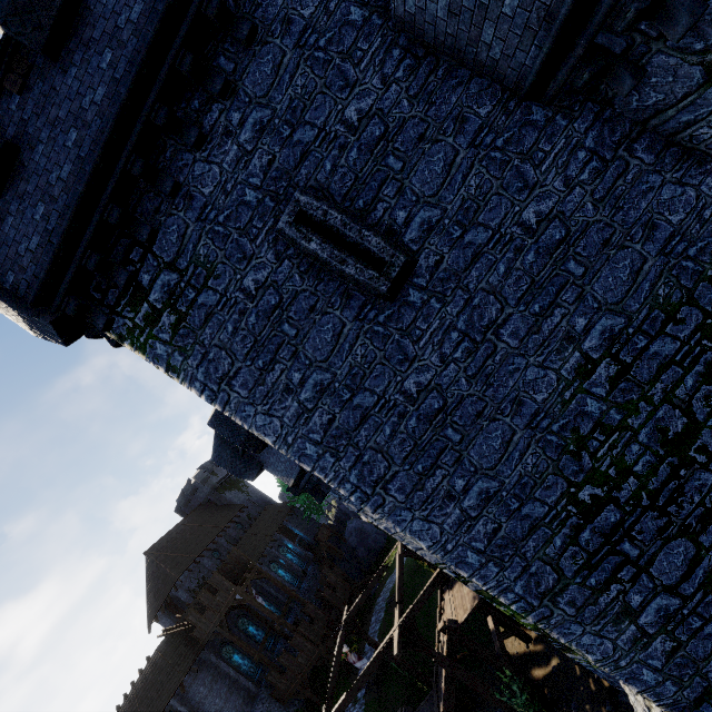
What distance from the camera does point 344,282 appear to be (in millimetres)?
6523

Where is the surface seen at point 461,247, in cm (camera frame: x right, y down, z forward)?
(183, -188, 618)

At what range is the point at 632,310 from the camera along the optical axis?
5.89 meters

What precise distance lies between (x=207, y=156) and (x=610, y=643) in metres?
11.6

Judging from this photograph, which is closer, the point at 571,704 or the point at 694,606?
the point at 694,606

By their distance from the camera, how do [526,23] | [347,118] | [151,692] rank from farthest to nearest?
[151,692] → [347,118] → [526,23]

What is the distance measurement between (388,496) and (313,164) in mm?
6295

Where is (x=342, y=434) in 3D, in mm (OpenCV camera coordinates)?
(-265, 1492, 6773)

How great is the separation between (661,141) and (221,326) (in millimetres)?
8059

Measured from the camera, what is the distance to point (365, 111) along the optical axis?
6219mm

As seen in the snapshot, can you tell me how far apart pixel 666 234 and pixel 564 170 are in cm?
191

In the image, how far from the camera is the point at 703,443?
591 cm

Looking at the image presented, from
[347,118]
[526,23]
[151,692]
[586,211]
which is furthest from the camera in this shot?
[151,692]

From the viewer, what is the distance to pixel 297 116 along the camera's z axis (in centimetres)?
639

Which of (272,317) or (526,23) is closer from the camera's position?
(526,23)

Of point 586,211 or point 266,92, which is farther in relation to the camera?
point 266,92

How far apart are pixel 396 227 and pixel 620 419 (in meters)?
5.07

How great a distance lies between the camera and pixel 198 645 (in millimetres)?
29312

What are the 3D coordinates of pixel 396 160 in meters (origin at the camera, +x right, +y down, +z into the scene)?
(0.71, -3.41, 6.21)

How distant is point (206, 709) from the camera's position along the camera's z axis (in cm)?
2762

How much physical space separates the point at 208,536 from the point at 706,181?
51757mm

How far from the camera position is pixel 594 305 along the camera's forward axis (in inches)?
235

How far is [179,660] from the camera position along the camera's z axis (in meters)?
28.5
